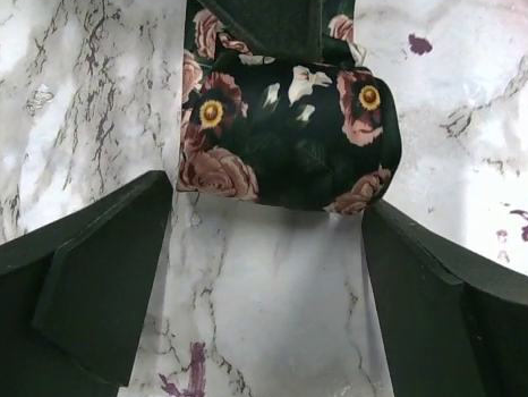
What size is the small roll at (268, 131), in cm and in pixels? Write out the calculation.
Physical size ≈ 5.7 cm
Edges: (183, 125), (401, 142)
Size in the image = √((401 − 183)² + (142 − 125)²) = 219 px
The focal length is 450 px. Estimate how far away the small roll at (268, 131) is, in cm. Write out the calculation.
Depth = focal length × physical size / size in the image = 450 × 5.7 / 219 = 11.7 cm
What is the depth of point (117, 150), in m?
0.16
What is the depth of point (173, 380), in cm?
14.4
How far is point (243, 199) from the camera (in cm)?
11.8
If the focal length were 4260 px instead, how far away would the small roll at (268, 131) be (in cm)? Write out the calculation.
Depth = focal length × physical size / size in the image = 4260 × 5.7 / 219 = 110.9 cm
